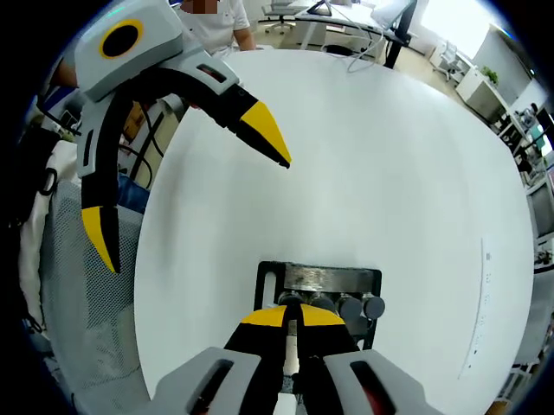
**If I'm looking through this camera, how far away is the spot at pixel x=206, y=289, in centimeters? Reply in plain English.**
Looks like 18.5 cm.

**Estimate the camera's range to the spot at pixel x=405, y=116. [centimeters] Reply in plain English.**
Somewhere near 25.7 cm.

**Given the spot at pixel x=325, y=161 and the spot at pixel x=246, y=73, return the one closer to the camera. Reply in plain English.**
It's the spot at pixel x=325, y=161.

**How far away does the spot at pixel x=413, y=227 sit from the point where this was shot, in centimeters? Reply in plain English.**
The depth is 20.1 cm.

